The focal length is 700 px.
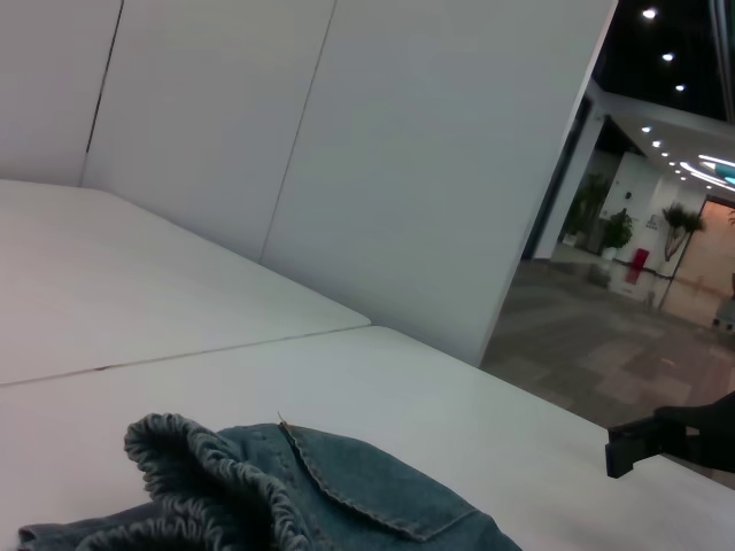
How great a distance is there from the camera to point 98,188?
118.1 cm

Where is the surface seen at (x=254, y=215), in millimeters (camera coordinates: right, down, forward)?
(-162, -98, 1070)

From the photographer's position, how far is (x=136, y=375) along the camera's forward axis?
54.9 centimetres

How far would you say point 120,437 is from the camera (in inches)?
17.91

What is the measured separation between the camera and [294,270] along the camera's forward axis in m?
1.047

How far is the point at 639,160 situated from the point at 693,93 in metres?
0.571

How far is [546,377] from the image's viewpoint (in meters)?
3.228

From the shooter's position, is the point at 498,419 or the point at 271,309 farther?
the point at 271,309

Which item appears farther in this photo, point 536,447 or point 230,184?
point 230,184

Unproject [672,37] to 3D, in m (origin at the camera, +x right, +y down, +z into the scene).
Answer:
(2.148, -1.666, 4.861)

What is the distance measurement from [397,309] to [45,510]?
25.73 inches

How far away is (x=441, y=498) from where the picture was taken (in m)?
0.457

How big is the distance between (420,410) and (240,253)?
1.650 ft

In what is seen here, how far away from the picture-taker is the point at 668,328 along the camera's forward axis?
540.4 centimetres

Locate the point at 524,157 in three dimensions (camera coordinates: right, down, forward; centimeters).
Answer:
(20.9, -15.4, 89.3)

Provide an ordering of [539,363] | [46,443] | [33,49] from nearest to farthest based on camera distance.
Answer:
[46,443], [33,49], [539,363]

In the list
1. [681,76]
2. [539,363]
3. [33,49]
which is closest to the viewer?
[33,49]

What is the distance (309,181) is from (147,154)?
0.966ft

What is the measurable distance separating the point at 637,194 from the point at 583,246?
21.40 inches

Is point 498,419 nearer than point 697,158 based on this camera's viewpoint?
Yes

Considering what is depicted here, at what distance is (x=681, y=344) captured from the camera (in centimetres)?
510.4

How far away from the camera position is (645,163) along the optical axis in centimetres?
524.6

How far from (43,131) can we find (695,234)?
5.139 meters
